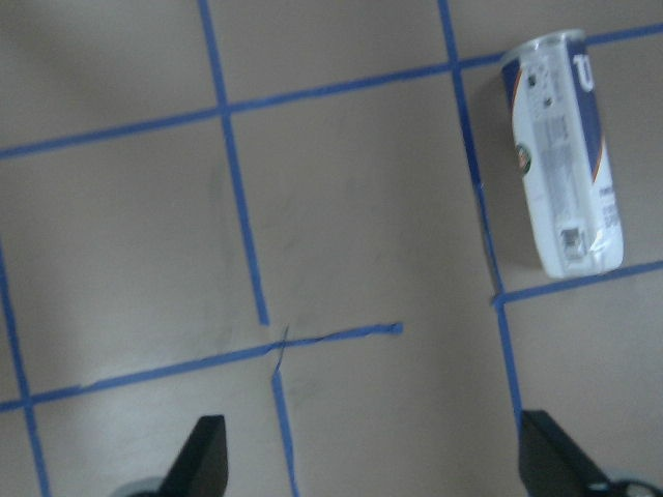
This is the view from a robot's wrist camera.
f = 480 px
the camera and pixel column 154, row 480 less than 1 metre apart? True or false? True.
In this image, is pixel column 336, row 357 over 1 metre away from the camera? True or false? False.
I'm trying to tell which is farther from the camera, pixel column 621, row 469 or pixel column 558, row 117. I'd go with pixel column 621, row 469.
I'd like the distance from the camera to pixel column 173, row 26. Depth: 0.479 metres.
